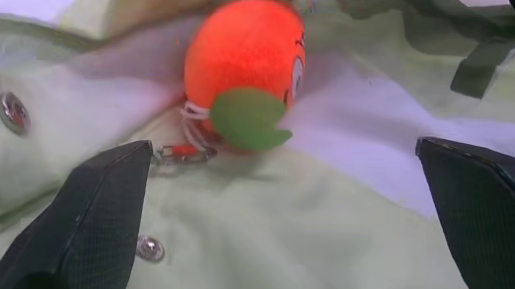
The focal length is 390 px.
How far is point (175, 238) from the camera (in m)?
0.137
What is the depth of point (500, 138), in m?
0.192
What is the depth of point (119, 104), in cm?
16.5
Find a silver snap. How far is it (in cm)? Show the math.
Location: (12, 112)
Opposite edges: (0, 94), (26, 132)
Apparent span = √((26 - 0)² + (132 - 94)²) = 46 px
Physical span ≈ 1.5 cm
Distance from the camera = focal length · physical span / apparent span = 390 · 1.5 / 46 = 12.7 cm
